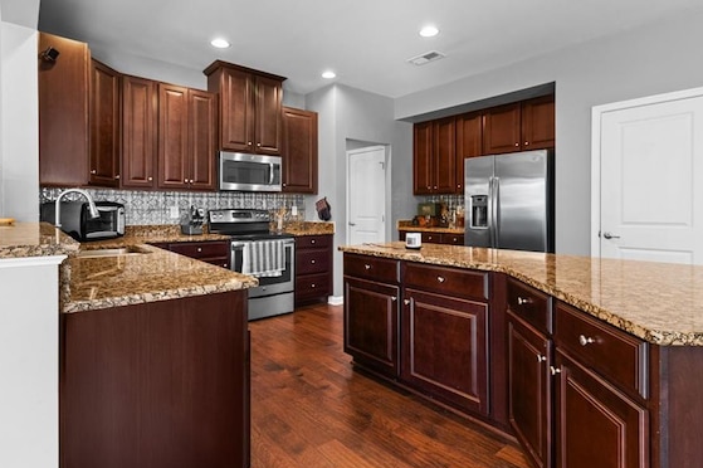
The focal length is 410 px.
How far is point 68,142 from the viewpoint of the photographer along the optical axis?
2.90m

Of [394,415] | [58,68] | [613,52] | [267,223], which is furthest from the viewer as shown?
[267,223]

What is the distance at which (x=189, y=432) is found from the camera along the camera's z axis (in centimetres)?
128

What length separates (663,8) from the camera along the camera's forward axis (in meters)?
2.98

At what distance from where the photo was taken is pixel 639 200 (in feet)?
10.9

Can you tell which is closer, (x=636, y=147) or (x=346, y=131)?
(x=636, y=147)

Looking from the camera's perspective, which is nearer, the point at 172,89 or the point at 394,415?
the point at 394,415

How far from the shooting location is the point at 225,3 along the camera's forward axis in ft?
9.26

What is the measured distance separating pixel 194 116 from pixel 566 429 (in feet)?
12.9

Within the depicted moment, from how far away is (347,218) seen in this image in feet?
17.0

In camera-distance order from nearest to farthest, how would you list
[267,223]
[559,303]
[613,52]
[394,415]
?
1. [559,303]
2. [394,415]
3. [613,52]
4. [267,223]

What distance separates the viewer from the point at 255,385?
8.29ft

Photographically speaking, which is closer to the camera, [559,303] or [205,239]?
[559,303]

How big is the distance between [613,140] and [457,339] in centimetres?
251

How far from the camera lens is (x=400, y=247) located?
2.75 m

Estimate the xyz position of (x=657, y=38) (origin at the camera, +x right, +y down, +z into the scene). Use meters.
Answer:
(2.37, -1.52, 3.19)

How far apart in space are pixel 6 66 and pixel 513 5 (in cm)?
332

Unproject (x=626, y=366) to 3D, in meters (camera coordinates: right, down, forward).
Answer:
(0.68, 0.33, 1.03)

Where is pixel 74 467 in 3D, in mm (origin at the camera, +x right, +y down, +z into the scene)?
(-747, 629, 1093)

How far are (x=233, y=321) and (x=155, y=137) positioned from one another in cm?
307

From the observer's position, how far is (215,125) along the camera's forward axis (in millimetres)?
4138

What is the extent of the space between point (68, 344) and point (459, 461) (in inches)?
62.4

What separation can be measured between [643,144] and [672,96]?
1.25 ft
